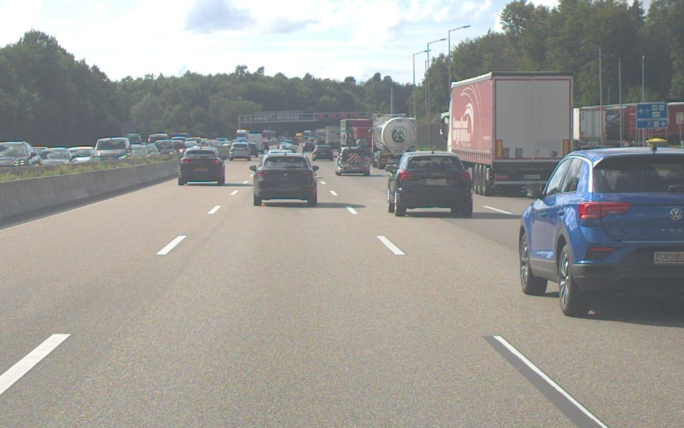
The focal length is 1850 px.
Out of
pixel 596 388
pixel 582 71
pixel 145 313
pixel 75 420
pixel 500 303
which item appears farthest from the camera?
pixel 582 71

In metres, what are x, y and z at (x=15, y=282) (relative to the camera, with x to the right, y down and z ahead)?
(-3.71, 0.77, 21.03)

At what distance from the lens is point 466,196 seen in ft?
134

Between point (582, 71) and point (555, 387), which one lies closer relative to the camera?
point (555, 387)

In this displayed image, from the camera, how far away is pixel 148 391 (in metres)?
11.8

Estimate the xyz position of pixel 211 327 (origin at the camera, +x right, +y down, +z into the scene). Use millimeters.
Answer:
(-1133, 973, 16087)

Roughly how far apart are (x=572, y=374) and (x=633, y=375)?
0.43 metres

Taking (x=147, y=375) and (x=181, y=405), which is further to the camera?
(x=147, y=375)

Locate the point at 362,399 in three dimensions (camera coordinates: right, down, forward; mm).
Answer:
(121, 1126, 11368)

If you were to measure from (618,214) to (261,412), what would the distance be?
551 cm

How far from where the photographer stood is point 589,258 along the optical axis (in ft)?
50.0

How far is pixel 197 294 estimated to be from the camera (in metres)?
19.5

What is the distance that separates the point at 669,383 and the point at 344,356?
8.91 ft

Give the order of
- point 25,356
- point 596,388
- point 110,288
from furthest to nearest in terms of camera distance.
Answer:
1. point 110,288
2. point 25,356
3. point 596,388

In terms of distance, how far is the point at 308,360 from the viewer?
13533 mm

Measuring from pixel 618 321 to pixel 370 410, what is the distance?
5.11 m

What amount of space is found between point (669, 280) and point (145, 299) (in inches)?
233

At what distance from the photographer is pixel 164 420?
10.5m

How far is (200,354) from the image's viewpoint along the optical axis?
544 inches

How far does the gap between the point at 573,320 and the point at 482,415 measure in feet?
20.4

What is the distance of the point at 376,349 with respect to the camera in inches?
563

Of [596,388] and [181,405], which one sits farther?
[596,388]

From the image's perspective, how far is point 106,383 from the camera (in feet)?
39.9
